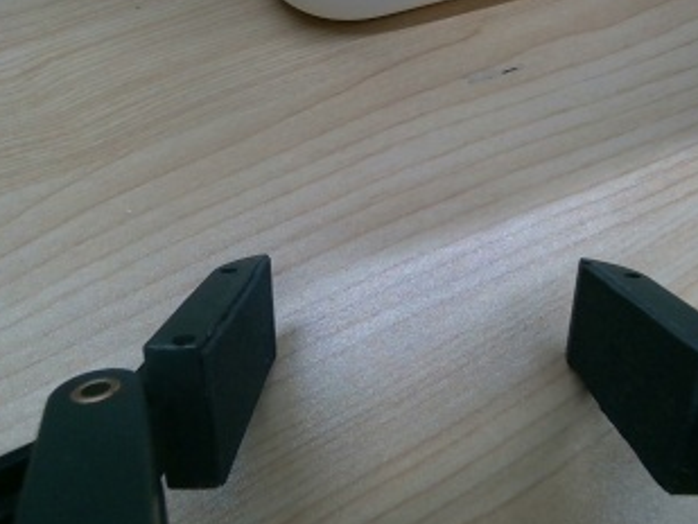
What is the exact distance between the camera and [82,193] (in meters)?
0.131

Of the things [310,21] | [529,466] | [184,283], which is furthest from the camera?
[310,21]

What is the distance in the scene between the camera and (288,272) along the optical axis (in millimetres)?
117

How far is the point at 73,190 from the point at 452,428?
111 millimetres

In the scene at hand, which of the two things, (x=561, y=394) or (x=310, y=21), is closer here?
(x=561, y=394)

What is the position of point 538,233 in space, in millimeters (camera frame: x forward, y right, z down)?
(120, 47, -7)

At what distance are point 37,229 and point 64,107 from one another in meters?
0.043

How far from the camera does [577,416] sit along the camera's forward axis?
98mm

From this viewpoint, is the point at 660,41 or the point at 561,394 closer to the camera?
the point at 561,394

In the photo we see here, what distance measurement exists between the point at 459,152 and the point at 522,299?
0.151 ft

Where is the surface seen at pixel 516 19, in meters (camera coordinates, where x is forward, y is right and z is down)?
(0.162, 0.057, -0.082)

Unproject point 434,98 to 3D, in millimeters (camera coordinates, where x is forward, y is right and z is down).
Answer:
(145, 26, -49)

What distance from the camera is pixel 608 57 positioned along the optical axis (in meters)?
0.152

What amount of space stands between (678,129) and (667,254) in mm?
45

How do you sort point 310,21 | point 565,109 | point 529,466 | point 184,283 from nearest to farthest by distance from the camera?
point 529,466 < point 184,283 < point 565,109 < point 310,21

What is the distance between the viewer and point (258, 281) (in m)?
0.085

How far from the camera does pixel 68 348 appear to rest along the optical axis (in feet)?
0.358

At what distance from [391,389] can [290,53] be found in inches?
4.36

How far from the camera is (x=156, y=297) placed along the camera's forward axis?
0.115 meters

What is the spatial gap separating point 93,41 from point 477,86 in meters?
0.123

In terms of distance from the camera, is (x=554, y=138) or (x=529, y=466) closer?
(x=529, y=466)

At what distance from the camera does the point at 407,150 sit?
0.442 ft

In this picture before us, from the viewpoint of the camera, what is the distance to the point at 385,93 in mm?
146
